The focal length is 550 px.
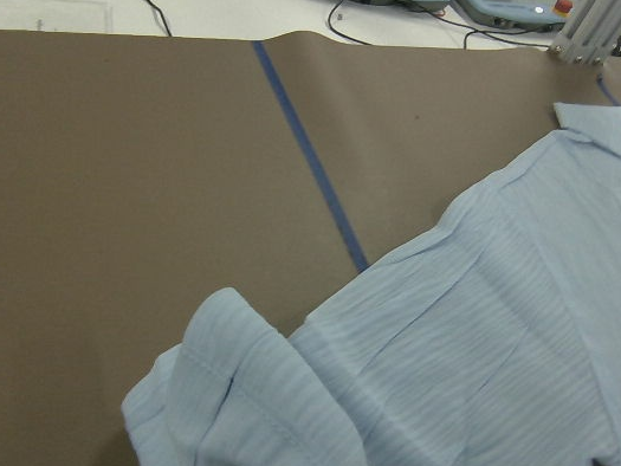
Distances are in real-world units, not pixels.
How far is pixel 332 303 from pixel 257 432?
153 millimetres

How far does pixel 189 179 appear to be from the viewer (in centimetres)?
37.5

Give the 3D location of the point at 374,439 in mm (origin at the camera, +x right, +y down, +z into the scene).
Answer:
(33, 106, 280)

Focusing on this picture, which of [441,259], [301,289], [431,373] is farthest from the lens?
[441,259]

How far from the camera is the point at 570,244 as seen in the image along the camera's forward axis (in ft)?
1.415

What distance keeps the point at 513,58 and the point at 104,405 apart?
0.568m

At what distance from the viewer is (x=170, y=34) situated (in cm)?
68.5

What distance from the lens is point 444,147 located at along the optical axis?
47.8 cm

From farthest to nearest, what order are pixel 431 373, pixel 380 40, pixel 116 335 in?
pixel 380 40 > pixel 431 373 > pixel 116 335

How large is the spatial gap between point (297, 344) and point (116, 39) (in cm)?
31.5

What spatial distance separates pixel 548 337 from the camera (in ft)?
1.176

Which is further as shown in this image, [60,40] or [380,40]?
[380,40]

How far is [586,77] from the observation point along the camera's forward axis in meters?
0.643

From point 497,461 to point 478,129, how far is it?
1.036 ft

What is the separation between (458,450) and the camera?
0.287 m

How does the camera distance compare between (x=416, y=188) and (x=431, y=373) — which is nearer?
(x=431, y=373)

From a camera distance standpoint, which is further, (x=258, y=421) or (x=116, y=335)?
(x=116, y=335)

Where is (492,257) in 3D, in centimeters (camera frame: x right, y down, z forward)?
(13.1, 1.8, 39.6)

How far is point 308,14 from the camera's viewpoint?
2.659 ft

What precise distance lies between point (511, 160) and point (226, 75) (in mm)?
260

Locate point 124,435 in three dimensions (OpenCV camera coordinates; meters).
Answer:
(-0.086, 0.094, 0.252)

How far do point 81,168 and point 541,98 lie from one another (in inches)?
18.19

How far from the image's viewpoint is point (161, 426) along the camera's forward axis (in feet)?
0.692
